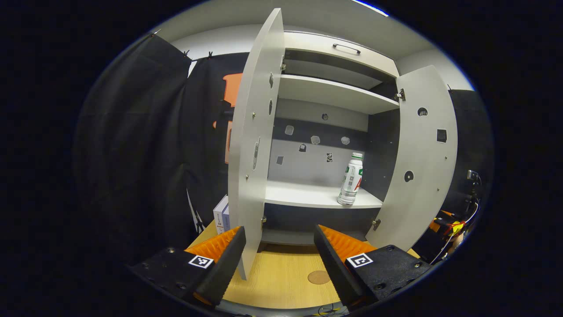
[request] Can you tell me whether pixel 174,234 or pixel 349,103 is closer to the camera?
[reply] Pixel 349,103
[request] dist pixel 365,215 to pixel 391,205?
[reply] Approximately 17 centimeters
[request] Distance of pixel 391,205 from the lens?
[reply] Approximately 36 centimeters
